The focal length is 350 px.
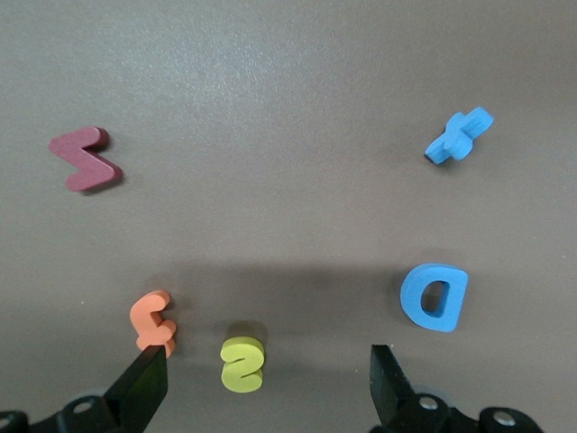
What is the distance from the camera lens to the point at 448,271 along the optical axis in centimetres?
16.2

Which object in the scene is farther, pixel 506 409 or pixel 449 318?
pixel 449 318

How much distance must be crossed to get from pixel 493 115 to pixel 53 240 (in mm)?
214

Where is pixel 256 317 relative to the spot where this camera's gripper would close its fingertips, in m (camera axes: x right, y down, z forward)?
(-0.007, -0.015, 0.005)

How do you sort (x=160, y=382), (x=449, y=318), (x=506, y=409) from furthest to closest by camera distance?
(x=449, y=318)
(x=160, y=382)
(x=506, y=409)

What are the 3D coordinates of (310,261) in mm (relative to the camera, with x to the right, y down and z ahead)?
(9, 20, 168)

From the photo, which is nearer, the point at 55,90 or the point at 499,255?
the point at 55,90

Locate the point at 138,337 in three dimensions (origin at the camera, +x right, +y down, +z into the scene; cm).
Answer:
(-7.0, 5.4, 15.9)

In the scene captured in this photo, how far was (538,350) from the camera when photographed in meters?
0.180

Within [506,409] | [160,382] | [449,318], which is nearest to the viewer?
[506,409]

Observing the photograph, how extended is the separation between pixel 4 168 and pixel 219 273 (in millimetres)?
107

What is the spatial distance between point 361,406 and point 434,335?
0.052 meters

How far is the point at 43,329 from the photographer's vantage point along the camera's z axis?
0.165 metres

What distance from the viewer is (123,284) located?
0.538 ft

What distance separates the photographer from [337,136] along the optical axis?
0.530 feet

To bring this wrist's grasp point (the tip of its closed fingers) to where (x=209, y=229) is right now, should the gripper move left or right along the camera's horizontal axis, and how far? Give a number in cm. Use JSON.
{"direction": "left", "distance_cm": 2.8}

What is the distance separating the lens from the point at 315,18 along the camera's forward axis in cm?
15.5

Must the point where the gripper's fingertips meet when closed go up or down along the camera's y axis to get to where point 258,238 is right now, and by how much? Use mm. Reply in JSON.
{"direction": "up", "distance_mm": 54}

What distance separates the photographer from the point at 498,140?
166 millimetres

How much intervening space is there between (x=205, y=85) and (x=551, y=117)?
0.537 feet

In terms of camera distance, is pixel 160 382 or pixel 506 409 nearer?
pixel 506 409

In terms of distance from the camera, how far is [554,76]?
0.164 meters

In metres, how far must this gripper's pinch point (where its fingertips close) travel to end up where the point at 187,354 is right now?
0.041

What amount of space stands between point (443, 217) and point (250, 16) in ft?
0.422

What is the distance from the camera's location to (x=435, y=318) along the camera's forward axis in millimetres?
166

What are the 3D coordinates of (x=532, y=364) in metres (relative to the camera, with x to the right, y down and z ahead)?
(0.126, 0.076, 0.181)

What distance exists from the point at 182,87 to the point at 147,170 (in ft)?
0.134
